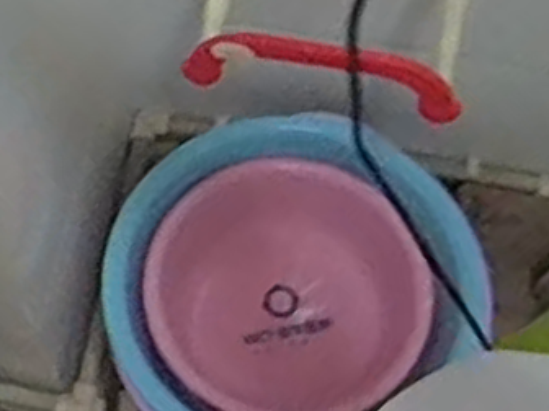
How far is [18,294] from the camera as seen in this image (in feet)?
3.644

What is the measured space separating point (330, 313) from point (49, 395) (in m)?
0.328

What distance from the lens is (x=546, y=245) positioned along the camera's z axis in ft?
4.362

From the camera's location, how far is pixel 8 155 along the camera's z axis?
1065 millimetres

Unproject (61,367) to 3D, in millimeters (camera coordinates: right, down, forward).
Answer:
(-238, 182, 1179)

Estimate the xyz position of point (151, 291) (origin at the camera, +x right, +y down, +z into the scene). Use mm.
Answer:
(-134, 93, 1159)

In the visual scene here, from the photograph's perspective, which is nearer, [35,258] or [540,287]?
[35,258]

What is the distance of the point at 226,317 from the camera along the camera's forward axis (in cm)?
119.1

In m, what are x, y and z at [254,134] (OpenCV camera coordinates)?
(-0.023, -0.077, 1.177)

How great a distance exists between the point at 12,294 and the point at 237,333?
0.255 meters

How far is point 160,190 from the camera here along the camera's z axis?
1.165 meters

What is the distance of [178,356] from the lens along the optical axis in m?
1.105

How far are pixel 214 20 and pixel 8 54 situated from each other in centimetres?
23.9

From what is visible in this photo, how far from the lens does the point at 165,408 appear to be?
1.055 m

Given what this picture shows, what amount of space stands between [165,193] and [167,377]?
0.687 feet

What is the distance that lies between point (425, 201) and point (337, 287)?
0.486ft

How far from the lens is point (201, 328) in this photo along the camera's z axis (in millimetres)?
1182

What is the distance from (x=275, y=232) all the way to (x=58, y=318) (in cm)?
25.8

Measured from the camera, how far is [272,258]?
1.204 m
